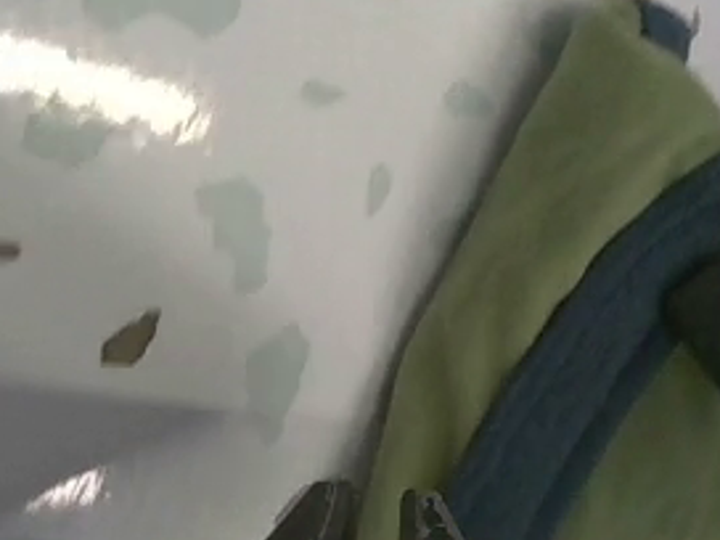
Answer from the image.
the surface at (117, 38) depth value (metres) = 0.137
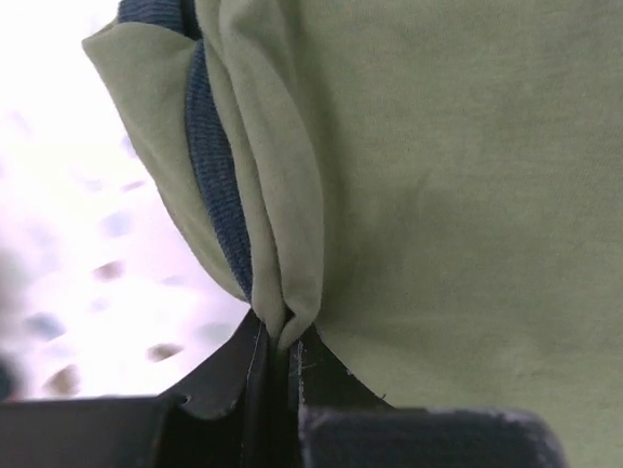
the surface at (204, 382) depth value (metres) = 0.080
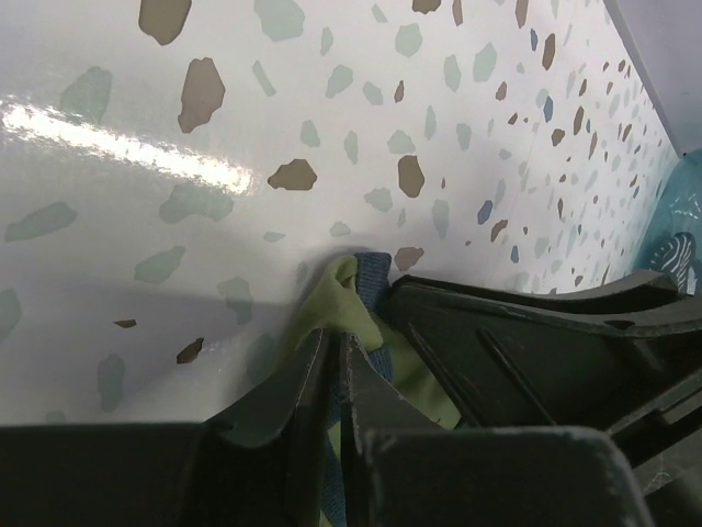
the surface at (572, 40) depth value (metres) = 0.256
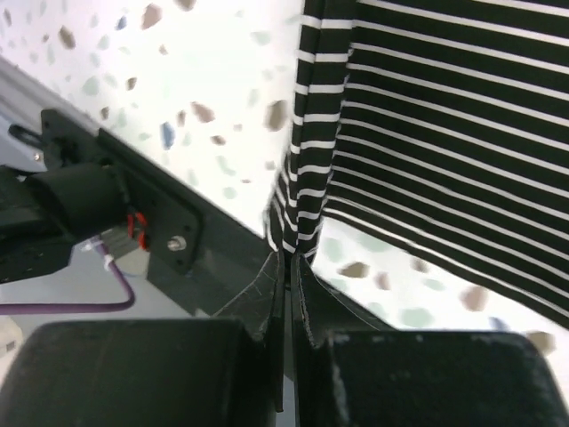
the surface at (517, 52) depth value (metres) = 0.150
